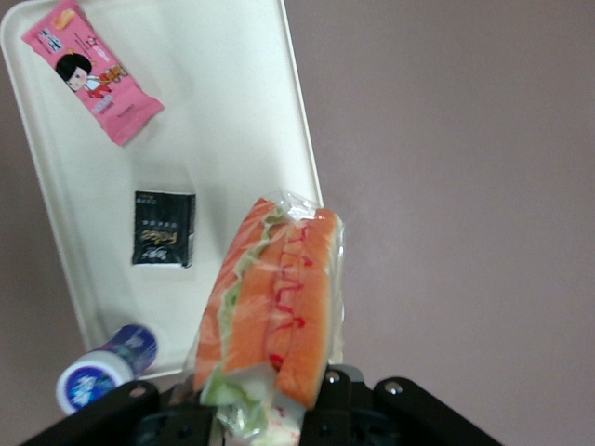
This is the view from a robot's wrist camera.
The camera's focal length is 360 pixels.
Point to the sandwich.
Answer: column 273, row 307
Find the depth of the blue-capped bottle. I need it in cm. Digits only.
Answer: 29
